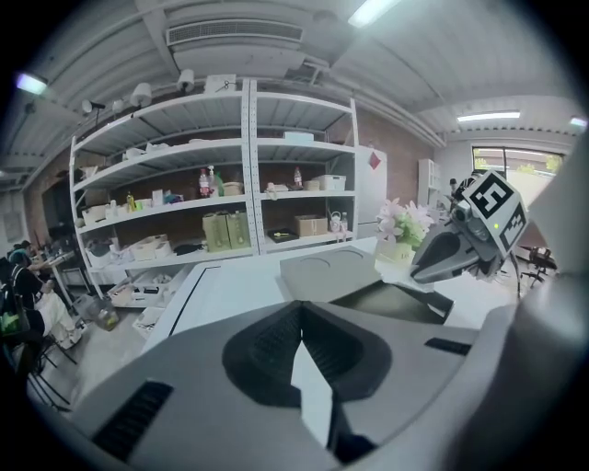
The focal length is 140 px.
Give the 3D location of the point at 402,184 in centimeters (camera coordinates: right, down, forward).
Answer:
(223.0, -108.3, 242.5)

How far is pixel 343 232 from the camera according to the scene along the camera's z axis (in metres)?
1.373

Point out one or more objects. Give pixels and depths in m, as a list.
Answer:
- open box (386, 299): 0.244 m

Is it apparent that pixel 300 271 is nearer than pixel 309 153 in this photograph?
Yes

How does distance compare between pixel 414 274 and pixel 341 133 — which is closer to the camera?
pixel 414 274

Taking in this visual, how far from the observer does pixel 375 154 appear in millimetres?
1299

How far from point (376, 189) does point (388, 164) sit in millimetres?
1347

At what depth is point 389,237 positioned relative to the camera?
346mm

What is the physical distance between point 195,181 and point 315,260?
1.670 m

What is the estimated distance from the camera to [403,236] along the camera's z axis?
1.084 feet

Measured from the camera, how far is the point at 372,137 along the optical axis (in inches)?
75.44

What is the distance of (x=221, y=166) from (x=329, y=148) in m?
1.159

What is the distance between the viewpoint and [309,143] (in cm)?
101.2

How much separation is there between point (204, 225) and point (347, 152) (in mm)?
1383

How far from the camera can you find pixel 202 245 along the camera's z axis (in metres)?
1.078

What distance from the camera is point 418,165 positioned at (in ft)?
8.078

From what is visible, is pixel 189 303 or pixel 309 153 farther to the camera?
pixel 309 153

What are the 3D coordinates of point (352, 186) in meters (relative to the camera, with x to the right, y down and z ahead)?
(0.556, -0.500, 1.309)
